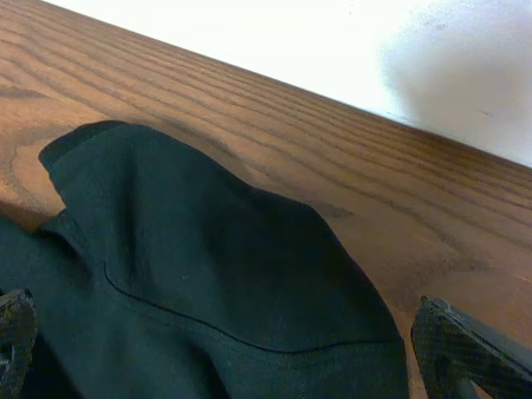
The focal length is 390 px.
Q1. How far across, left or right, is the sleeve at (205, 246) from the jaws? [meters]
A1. Left 0.011 m

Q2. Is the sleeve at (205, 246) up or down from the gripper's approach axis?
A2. Down

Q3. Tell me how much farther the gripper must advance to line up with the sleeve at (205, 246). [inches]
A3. 4.0 in

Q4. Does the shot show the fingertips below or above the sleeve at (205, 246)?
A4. Below

